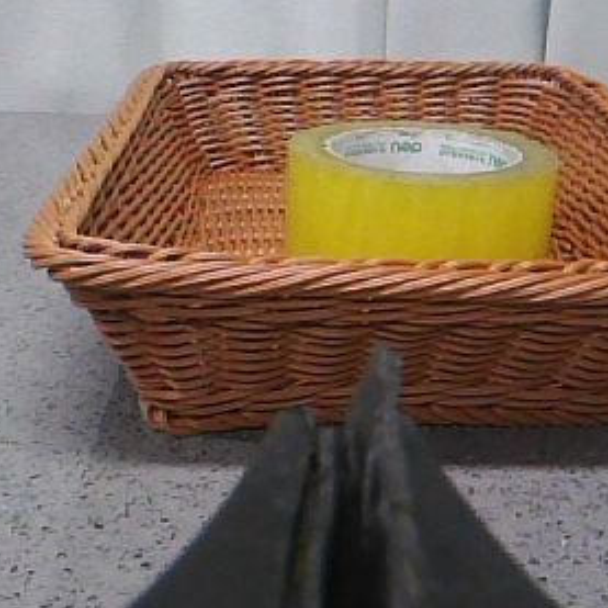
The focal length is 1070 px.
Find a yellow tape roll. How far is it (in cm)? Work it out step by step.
Position in the image: (378, 189)
Endpoints: (286, 189), (554, 189)
Size in the image = 554 − 286 = 268 px
Actual size ≈ 10.5 cm
Depth = focal length × actual size ÷ size in the image = 1070 × 10.5 ÷ 268 = 41.9 cm
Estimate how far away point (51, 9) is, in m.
0.752
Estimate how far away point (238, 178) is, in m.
0.586
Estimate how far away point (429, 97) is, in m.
0.608
